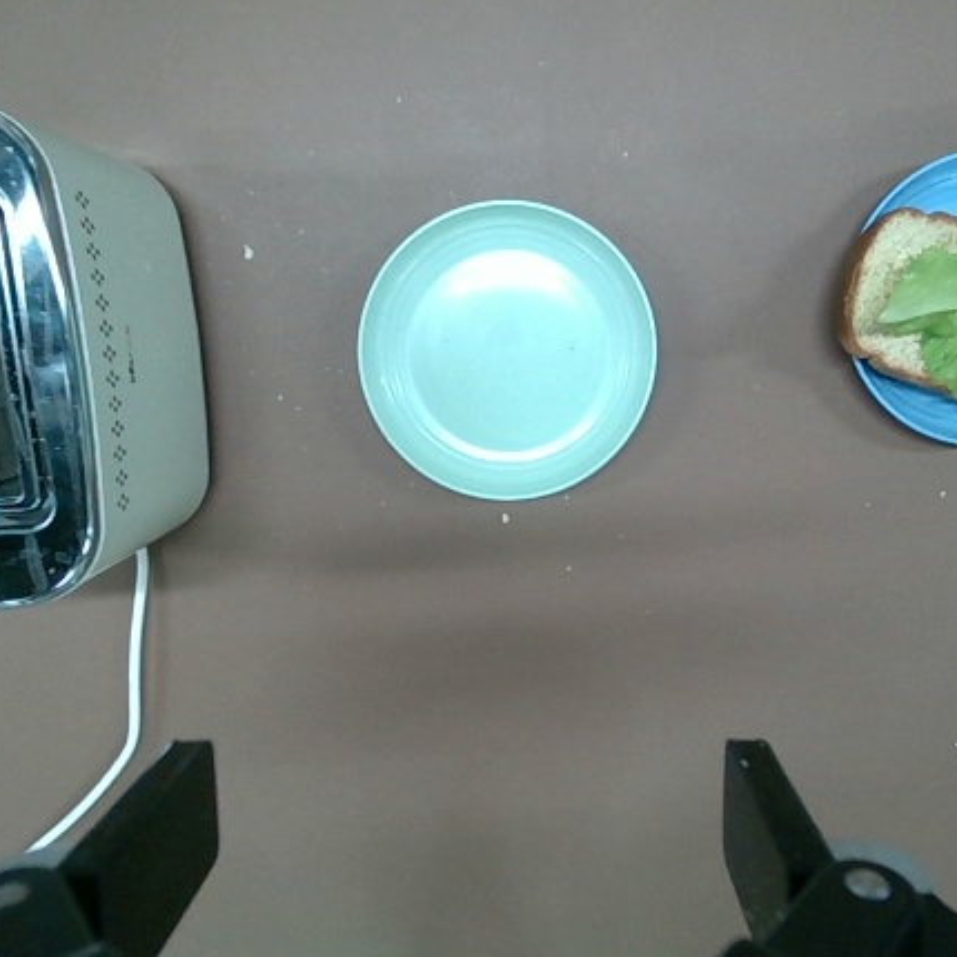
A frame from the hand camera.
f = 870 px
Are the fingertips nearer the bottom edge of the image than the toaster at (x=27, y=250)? yes
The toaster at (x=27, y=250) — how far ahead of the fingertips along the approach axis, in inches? 10.0 in
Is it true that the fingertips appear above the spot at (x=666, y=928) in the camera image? yes
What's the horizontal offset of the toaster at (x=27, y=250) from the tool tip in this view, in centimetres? 22.7 cm to the left
